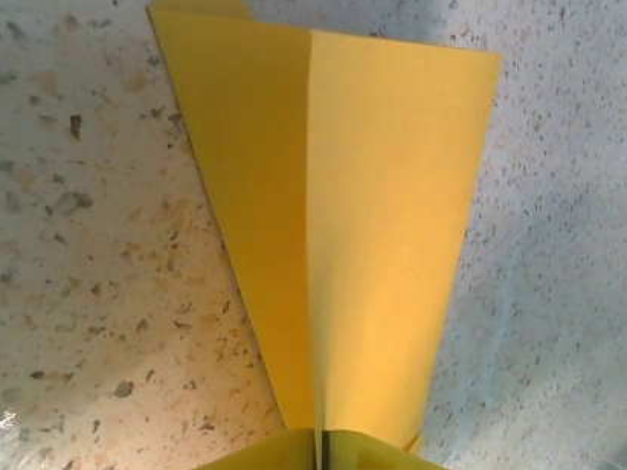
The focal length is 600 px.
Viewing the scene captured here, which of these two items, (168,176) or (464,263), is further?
(464,263)

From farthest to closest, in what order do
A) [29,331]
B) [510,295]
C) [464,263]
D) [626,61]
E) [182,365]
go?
[626,61], [510,295], [464,263], [182,365], [29,331]

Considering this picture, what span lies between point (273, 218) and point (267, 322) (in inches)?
0.95

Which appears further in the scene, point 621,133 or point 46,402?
point 621,133

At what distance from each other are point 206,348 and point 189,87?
52 millimetres

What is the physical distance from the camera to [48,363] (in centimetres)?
9.7

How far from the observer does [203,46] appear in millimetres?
100

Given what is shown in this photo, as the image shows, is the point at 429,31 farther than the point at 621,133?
No

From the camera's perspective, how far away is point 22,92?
0.278ft

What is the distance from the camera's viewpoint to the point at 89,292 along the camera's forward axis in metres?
0.099

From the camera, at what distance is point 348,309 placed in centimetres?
15.0

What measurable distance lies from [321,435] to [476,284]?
0.428 feet

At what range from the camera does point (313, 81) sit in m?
0.117

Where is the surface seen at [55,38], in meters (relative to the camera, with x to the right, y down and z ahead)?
(-0.038, -0.029, 0.086)

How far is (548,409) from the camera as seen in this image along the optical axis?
289 millimetres

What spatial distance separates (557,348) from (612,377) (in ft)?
0.392

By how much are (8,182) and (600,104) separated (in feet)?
0.762

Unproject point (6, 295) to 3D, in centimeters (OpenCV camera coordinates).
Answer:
(-4.7, 0.9, 9.0)

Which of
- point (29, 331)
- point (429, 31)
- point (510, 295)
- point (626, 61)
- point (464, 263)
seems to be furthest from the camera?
point (626, 61)

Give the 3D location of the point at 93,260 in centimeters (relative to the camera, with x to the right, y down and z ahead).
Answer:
(-3.7, 0.4, 9.8)

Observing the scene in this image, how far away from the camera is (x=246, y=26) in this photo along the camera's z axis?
10.3 cm

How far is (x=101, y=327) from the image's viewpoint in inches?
4.03

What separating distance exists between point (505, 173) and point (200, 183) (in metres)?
0.122
